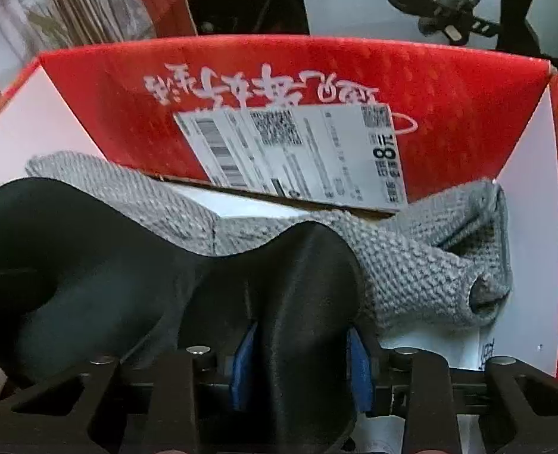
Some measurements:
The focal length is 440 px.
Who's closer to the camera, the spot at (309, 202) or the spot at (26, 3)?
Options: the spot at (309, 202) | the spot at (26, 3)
the spot at (309, 202)
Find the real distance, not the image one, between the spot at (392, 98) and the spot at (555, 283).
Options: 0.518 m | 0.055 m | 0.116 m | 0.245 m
0.116 m
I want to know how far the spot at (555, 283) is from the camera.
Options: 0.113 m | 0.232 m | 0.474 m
0.113 m
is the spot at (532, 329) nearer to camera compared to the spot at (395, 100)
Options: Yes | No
Yes
